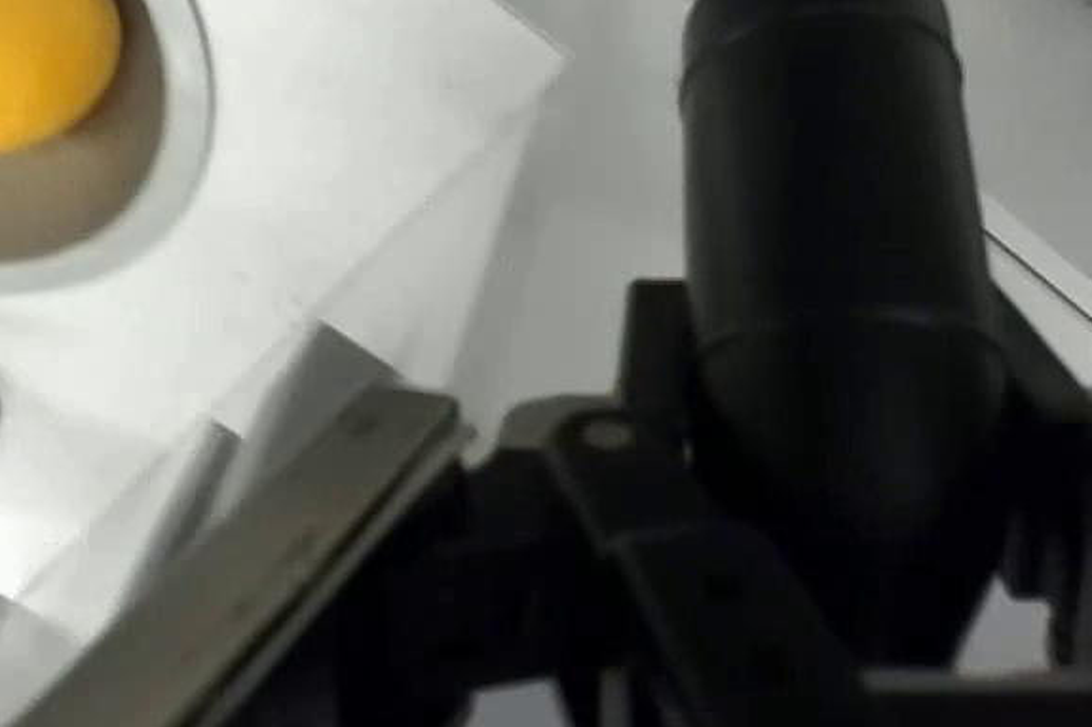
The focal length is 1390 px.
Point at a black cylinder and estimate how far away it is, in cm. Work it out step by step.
Pixel: (849, 371)
Edge pixels: (692, 309), (993, 295)
Apparent size = sqrt((993 - 692)^2 + (309 - 295)^2) = 301 px
Physical size: about 3.2 cm
Distance = focal length * physical size / apparent size = 1390 * 3.2 / 301 = 14.8 cm
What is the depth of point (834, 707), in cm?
8.4
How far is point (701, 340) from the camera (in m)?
0.15
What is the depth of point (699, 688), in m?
0.09
